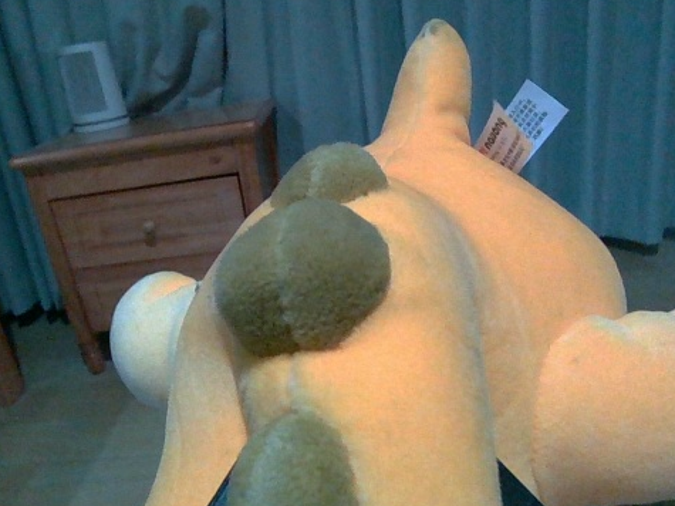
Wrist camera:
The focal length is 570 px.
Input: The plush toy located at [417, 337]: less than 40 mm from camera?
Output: no
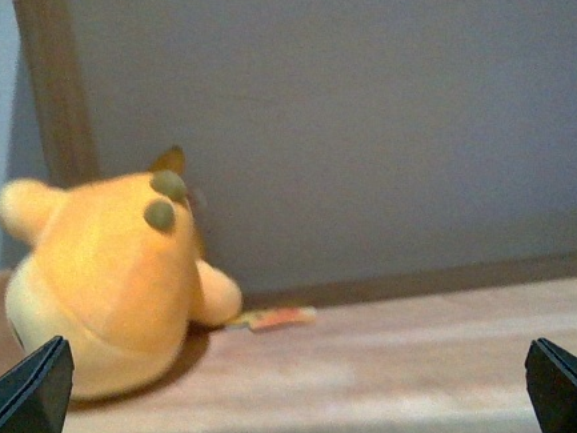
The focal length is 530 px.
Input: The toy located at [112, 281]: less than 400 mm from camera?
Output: yes
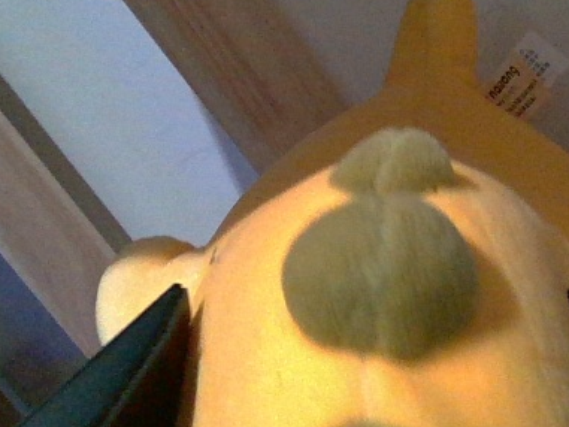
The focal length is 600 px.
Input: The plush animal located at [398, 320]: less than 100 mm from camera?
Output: yes
